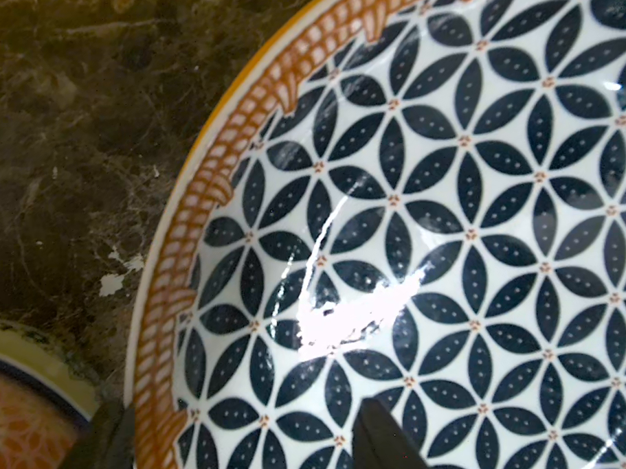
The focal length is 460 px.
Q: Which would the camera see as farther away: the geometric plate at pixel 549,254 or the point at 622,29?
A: The geometric plate at pixel 549,254
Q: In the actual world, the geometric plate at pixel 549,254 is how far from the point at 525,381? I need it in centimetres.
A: 3.8 cm
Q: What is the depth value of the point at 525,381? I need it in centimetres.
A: 16.5 cm
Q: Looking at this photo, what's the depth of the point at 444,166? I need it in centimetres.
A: 14.3 cm
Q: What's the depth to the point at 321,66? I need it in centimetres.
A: 11.5 cm
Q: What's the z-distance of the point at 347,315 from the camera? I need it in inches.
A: 5.8 in
